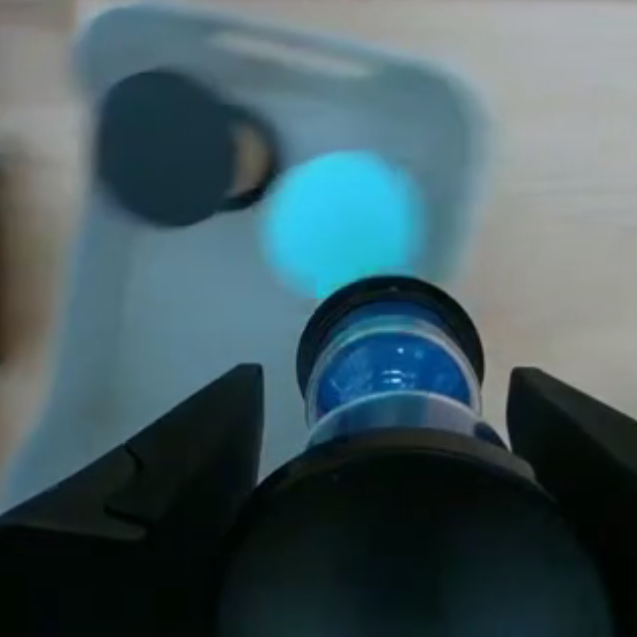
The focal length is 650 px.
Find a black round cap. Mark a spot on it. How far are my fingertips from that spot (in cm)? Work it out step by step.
Where the fingertips would meet: pixel (383, 395), depth: about 11.0 cm
Black round cap: pixel (166, 144), depth: about 19.1 cm
Forward = object depth - fingertip depth = 19.1 - 11.0 = 8.1 cm
Right of the fingertips: about -5.6 cm
Down from the fingertips: about -5.9 cm
Distance = sqrt(forward^2 + right^2 + down^2) = sqrt(8.1^2 + (-5.6)^2 + (-5.9)^2) = 11.5 cm
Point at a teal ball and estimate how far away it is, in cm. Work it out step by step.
Pixel: (341, 220)
Edges: (263, 243), (418, 197)
Size in the image = sqrt((418 - 263)^2 + (243 - 197)^2) = 162 px
True size: about 4.8 cm
Depth = focal length * true size / size in the image = 650 * 4.8 / 162 = 19.3 cm
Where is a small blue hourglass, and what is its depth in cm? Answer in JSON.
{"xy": [388, 343], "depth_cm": 10.9}
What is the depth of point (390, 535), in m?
0.065
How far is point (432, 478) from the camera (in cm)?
6.5
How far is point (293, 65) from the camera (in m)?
0.286
